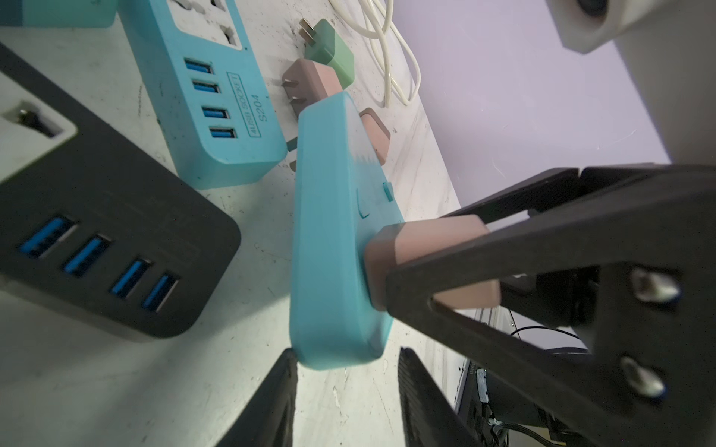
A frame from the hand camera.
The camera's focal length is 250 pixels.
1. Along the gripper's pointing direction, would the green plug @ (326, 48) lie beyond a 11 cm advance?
yes
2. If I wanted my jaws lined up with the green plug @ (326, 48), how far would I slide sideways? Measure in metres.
0.020 m left
